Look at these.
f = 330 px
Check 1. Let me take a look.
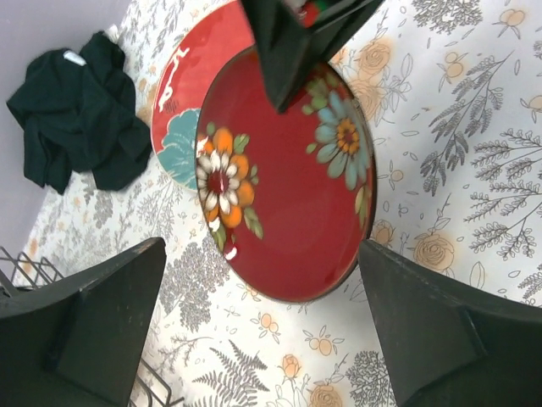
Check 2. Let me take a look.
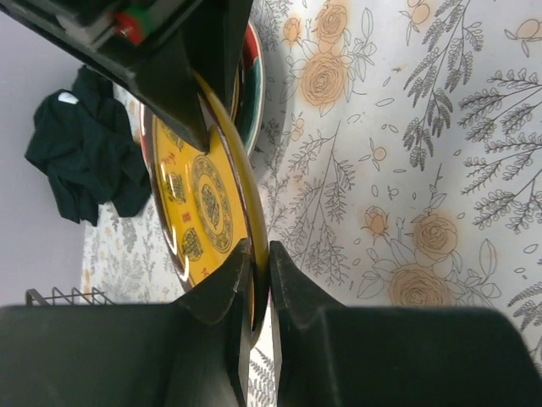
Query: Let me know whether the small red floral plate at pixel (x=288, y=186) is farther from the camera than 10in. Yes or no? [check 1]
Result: No
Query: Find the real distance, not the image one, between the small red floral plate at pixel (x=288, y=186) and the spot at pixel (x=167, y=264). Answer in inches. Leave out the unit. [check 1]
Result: 9.5
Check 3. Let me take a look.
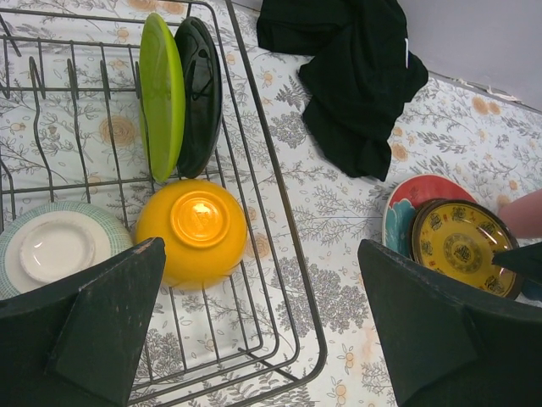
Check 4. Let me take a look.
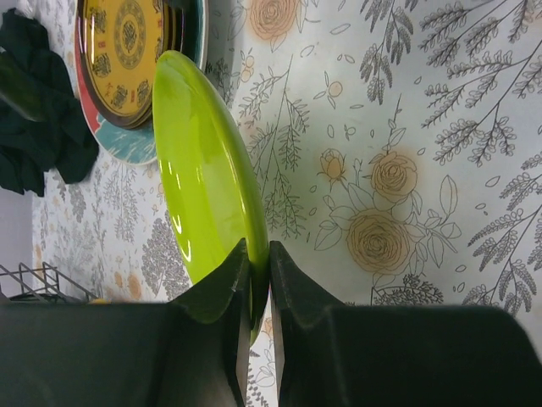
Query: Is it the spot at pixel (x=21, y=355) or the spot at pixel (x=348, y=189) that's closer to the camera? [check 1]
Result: spot at pixel (x=21, y=355)
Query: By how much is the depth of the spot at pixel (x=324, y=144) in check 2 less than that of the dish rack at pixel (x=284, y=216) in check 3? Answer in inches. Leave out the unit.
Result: 5.8
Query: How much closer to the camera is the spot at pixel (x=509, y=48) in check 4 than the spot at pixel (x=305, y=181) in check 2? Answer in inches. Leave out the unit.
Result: 4.9
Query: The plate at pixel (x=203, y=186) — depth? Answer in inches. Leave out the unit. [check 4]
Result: 8.1
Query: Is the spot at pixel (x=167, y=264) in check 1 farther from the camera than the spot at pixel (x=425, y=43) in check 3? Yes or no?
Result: No
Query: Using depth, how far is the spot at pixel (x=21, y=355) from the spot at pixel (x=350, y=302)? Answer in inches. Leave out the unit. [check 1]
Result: 9.4
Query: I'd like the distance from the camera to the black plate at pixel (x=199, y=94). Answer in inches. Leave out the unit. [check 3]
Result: 11.4
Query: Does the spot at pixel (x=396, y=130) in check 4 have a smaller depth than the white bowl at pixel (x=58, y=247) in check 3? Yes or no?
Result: Yes
